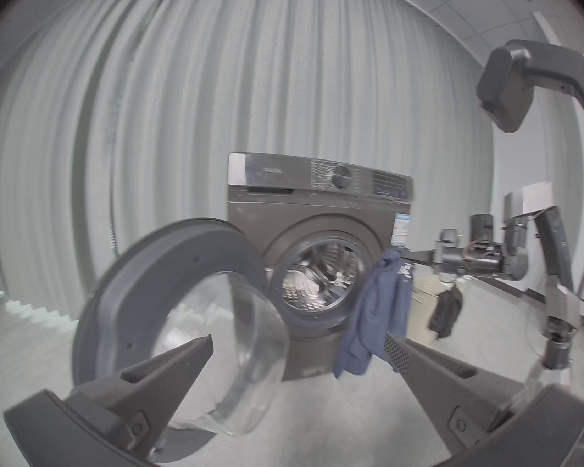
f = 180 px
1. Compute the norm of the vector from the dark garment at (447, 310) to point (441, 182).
~1087 millimetres
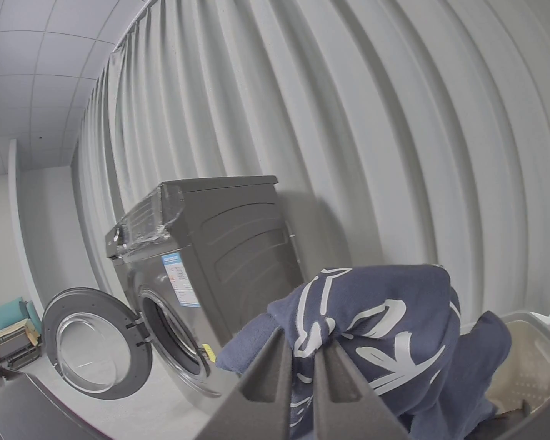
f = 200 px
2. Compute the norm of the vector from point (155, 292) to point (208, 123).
~857 millimetres
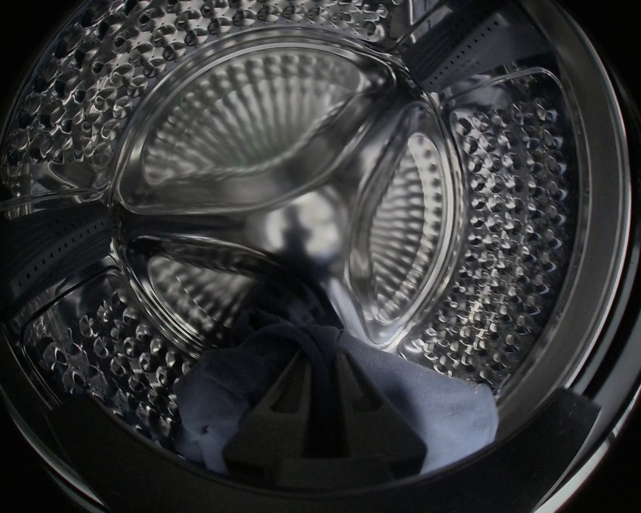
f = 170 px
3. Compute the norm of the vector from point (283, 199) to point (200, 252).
~111 millimetres
